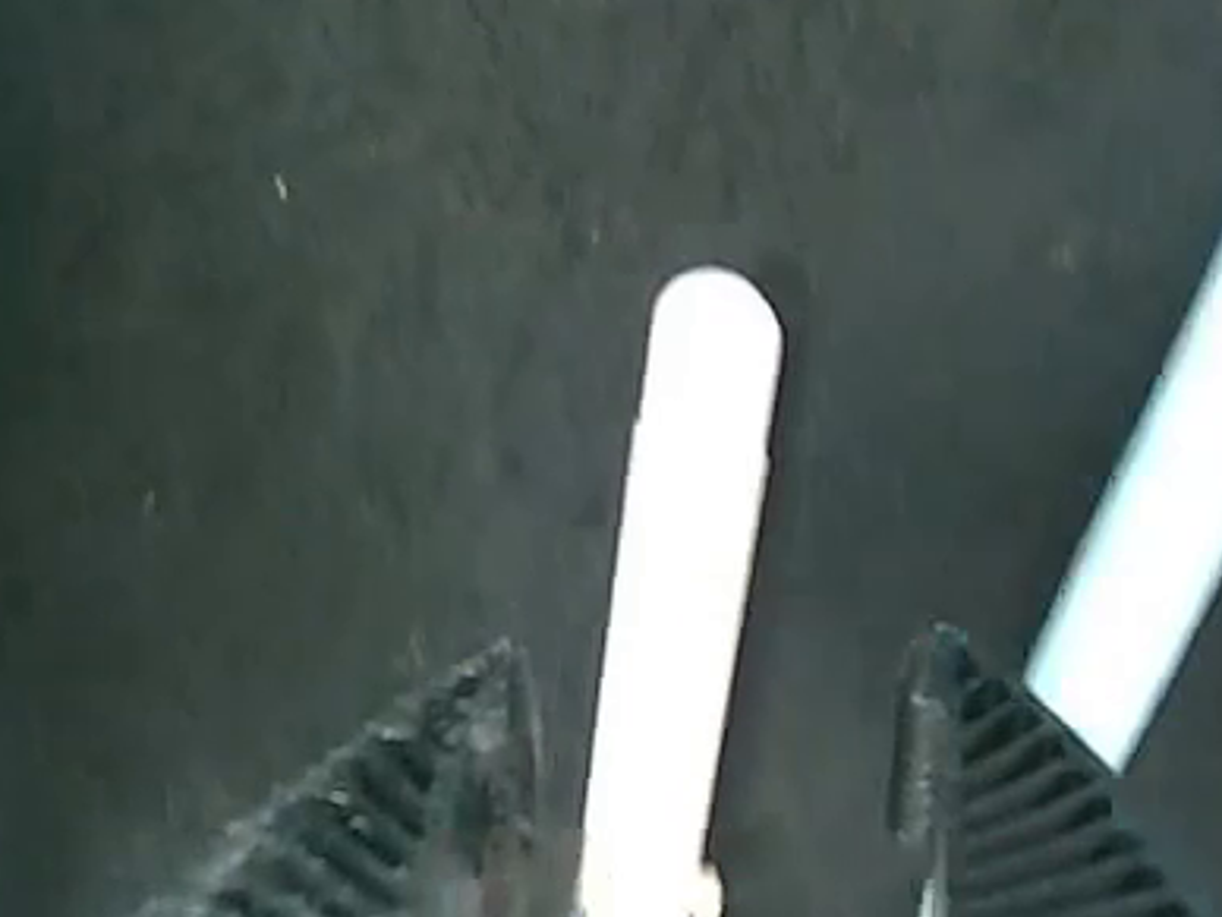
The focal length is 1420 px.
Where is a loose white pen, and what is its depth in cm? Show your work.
Pixel: (675, 562)
Opposite edges: (589, 770), (714, 788)
Apparent span = √((714 - 589)² + (788 - 770)²) = 126 px
True span ≈ 1.3 cm
Depth = focal length · true span / apparent span = 1420 · 1.3 / 126 = 14.7 cm
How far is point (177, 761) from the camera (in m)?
0.16
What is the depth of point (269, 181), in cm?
14.0
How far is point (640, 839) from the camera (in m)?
0.15
